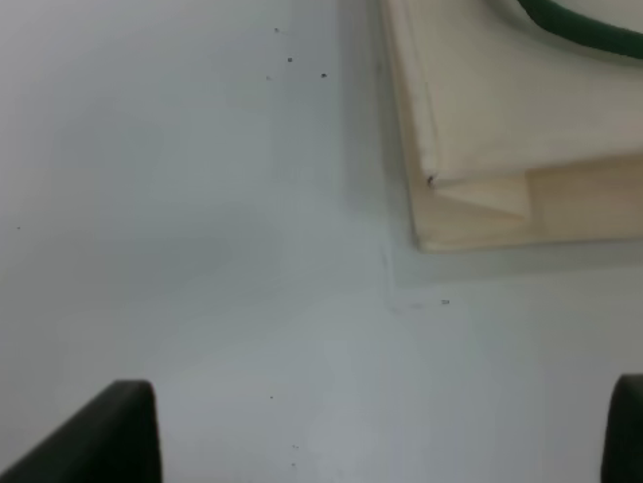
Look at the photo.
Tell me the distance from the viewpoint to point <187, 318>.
Approx. 0.407 m
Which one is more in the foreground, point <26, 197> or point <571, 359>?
Point <571, 359>
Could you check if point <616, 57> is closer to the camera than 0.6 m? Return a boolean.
True
